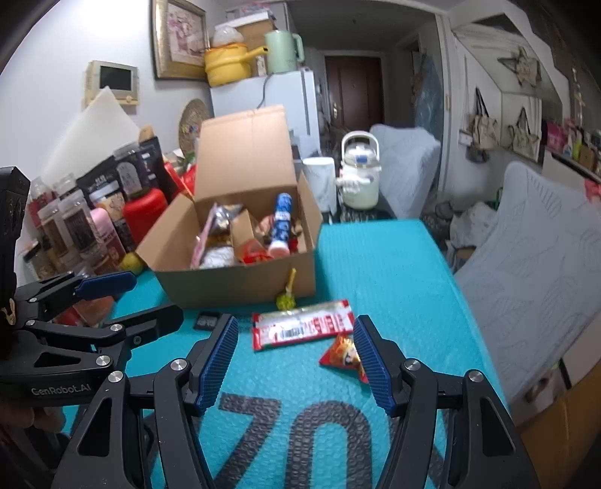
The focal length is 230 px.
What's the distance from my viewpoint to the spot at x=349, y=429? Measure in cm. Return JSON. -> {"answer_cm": 18.3}
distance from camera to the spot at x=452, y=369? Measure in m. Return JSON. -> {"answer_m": 0.204}
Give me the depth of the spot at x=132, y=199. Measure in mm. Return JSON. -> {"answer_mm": 375}
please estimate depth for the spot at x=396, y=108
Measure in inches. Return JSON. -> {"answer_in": 105.7}
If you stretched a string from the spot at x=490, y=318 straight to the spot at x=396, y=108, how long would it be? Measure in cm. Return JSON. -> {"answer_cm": 343.2}
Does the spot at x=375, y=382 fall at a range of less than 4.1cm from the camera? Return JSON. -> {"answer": false}
